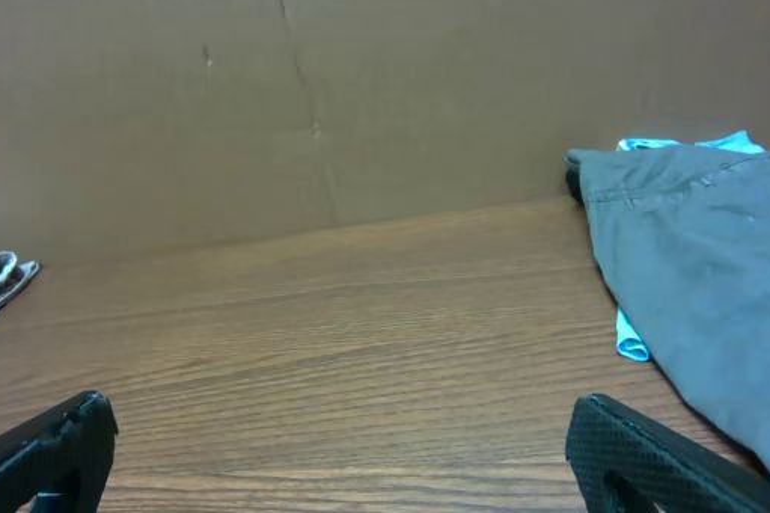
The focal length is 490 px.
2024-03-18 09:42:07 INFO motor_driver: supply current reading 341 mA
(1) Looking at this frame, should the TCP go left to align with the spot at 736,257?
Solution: No.
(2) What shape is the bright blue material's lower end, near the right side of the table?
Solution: It is folded over into a rounded, curled shape.
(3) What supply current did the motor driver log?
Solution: The motor driver logged a supply current of 341 mA.
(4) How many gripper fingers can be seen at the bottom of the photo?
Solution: Two
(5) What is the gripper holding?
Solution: Nothing
